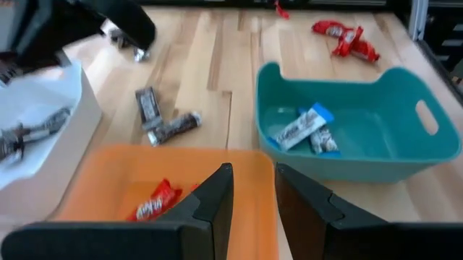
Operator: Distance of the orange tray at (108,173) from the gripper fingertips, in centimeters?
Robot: 20.6
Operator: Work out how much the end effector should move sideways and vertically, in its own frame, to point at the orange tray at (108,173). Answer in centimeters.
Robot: left by 14.6 and down by 7.3
